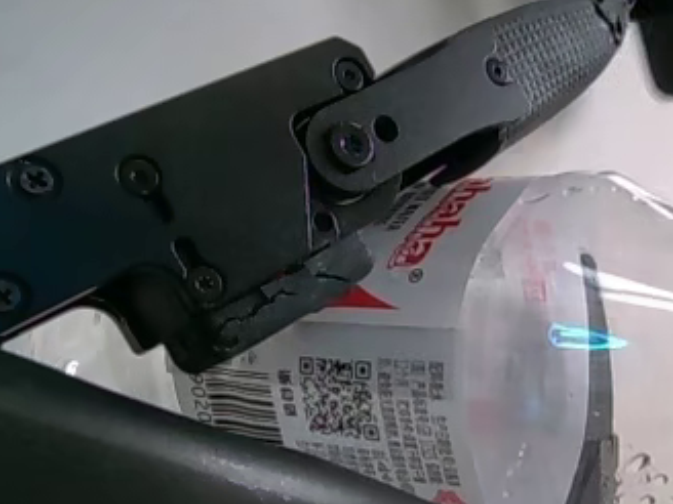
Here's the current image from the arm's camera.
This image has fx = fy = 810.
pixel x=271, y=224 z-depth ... 85mm
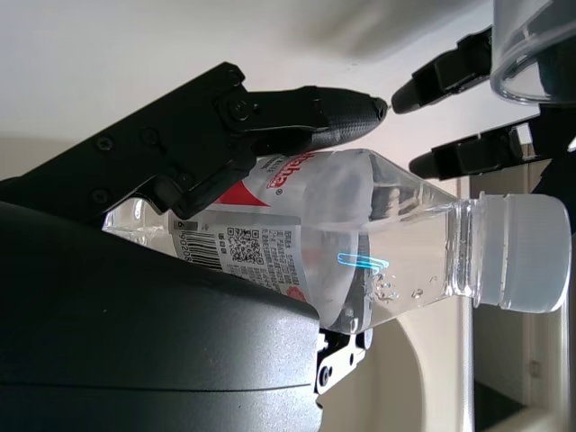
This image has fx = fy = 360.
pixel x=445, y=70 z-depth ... 219mm
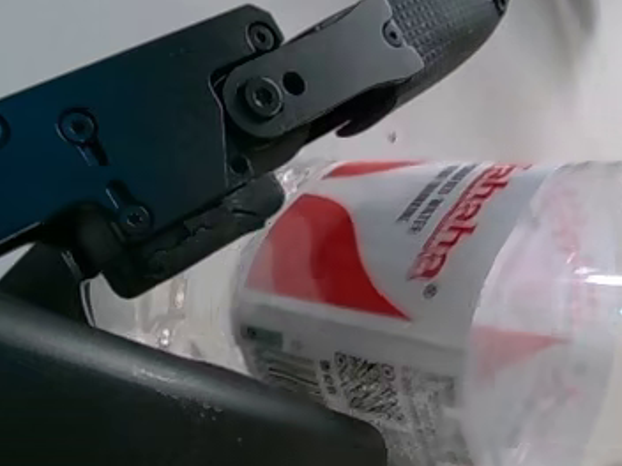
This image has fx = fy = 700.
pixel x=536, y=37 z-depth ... 352mm
